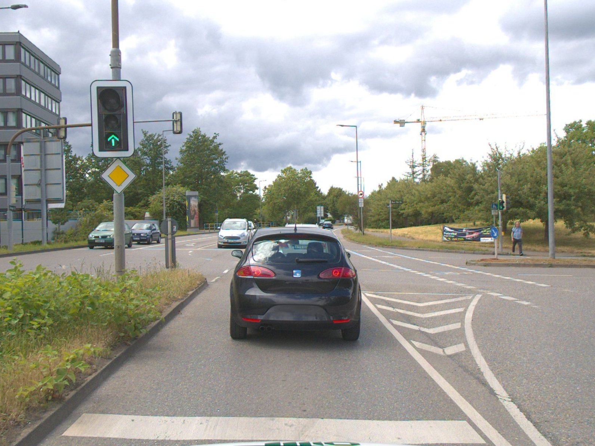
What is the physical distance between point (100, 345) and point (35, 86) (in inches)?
2679

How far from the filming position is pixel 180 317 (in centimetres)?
961

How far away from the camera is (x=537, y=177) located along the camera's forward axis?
3871cm

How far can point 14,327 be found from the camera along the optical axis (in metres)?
5.87

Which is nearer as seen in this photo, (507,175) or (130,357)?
(130,357)

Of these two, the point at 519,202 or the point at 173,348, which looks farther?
the point at 519,202

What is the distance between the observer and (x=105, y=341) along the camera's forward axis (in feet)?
20.8

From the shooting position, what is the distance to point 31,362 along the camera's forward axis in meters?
4.71

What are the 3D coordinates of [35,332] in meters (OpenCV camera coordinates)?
(-2.62, 1.04, 5.94)

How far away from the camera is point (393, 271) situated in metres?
19.5

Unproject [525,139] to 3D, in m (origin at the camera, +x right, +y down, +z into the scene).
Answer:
(17.27, -6.00, 45.93)

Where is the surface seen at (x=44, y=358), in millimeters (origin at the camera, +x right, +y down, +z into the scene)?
(-2280, 1162, 5345)

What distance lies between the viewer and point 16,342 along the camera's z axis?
5.56 meters

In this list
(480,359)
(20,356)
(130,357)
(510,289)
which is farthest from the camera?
(510,289)

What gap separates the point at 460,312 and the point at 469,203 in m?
38.1

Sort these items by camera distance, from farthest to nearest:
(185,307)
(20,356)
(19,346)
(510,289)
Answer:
(510,289) → (185,307) → (19,346) → (20,356)

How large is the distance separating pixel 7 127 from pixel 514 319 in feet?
209

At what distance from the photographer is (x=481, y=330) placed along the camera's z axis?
29.3ft

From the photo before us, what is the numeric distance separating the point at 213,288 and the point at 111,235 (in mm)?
20367

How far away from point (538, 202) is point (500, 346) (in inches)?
1199

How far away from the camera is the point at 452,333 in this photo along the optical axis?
859 centimetres

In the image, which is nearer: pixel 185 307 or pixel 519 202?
pixel 185 307

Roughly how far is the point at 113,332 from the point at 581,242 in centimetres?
3894
